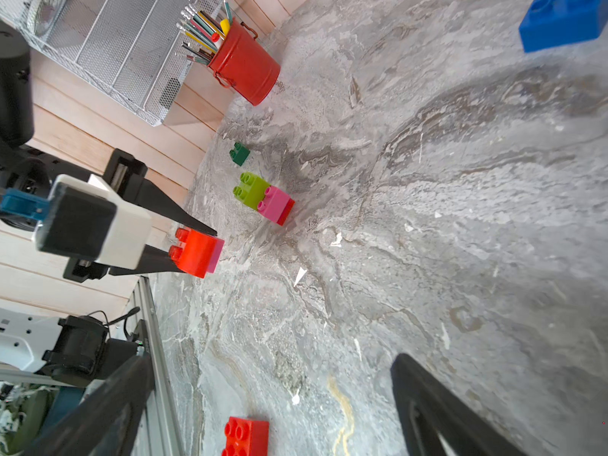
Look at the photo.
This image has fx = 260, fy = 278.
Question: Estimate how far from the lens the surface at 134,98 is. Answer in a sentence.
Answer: The camera is separated from the surface at 134,98 by 52.5 centimetres.

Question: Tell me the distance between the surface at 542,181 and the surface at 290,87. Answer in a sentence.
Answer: The segment joining the surface at 542,181 and the surface at 290,87 has a length of 38.7 centimetres.

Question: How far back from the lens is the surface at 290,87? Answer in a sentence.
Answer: Relative to the camera, the surface at 290,87 sits at a depth of 44.4 centimetres.

